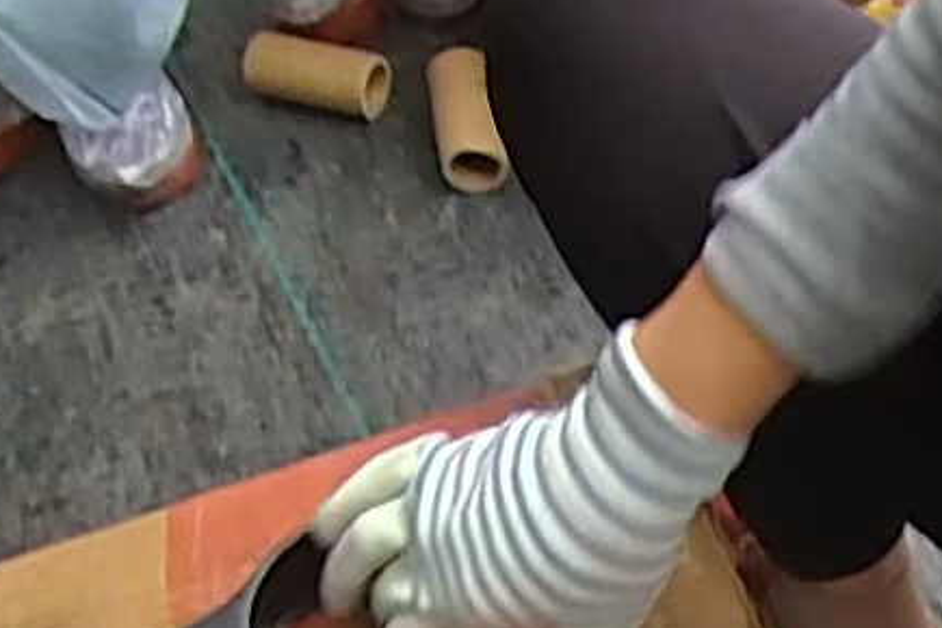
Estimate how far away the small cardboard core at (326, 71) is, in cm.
102.5
